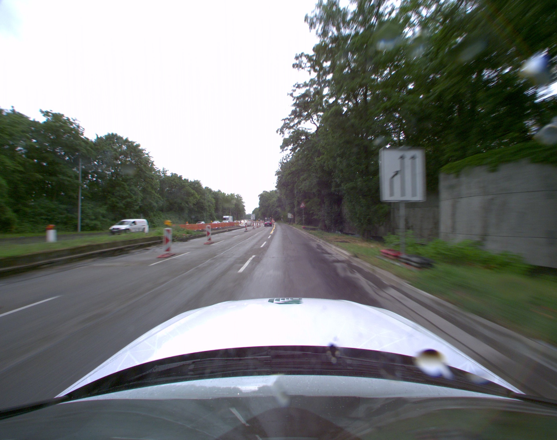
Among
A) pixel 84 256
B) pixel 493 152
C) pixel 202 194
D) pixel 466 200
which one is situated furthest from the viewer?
pixel 202 194

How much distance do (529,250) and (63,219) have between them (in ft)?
136

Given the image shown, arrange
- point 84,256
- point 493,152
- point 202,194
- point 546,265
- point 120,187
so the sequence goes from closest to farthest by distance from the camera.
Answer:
point 546,265
point 493,152
point 84,256
point 120,187
point 202,194

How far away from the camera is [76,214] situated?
92.0ft

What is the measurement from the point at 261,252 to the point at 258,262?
2332 mm

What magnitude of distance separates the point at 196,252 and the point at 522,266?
12.2m

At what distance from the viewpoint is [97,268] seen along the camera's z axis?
715cm

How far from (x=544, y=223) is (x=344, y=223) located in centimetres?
1620

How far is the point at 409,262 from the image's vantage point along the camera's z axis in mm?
5712

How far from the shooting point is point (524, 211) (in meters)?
7.06

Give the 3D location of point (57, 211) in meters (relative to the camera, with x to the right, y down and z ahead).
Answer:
(-27.71, -0.88, 25.67)

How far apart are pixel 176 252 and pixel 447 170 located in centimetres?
1344

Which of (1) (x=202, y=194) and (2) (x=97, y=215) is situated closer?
(2) (x=97, y=215)

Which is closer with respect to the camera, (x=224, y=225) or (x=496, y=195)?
(x=496, y=195)

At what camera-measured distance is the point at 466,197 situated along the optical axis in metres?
8.53

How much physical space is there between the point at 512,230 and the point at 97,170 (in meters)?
45.6

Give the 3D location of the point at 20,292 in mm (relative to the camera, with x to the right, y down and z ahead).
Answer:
(-5980, 1670, 4759)

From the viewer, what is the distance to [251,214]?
6237 centimetres

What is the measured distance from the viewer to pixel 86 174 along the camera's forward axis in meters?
32.3

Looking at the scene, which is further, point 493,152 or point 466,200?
point 466,200

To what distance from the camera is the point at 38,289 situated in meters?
4.98

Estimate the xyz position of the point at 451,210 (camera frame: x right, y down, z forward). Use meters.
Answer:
(7.47, -0.35, 9.22)

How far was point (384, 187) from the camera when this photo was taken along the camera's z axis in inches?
245
